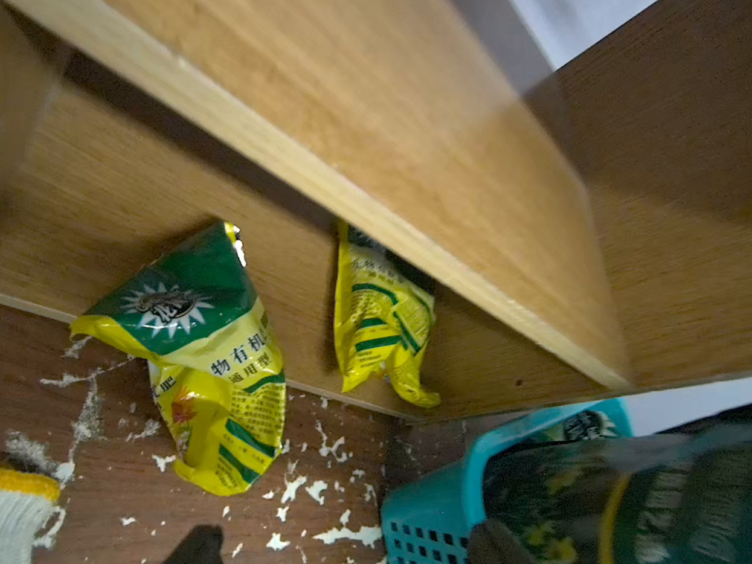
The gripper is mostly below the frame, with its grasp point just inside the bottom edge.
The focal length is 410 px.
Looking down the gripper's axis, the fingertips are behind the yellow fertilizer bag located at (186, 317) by 3.3 in.
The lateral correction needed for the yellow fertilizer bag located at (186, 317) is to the left.
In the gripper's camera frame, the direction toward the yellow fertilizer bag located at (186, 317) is up.
